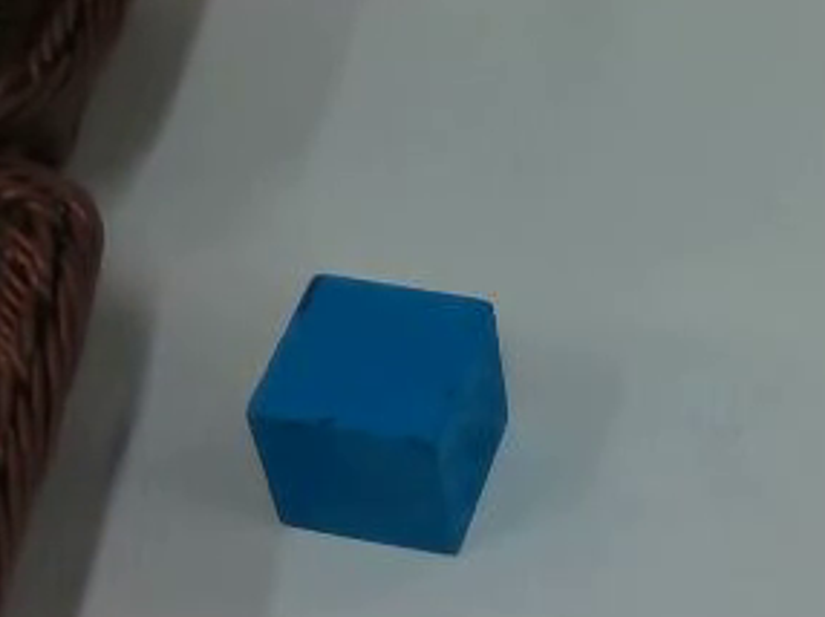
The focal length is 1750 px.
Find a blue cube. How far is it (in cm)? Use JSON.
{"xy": [376, 413], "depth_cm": 43.4}
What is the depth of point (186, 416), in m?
0.498
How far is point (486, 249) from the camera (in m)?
0.539
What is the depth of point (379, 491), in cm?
45.1
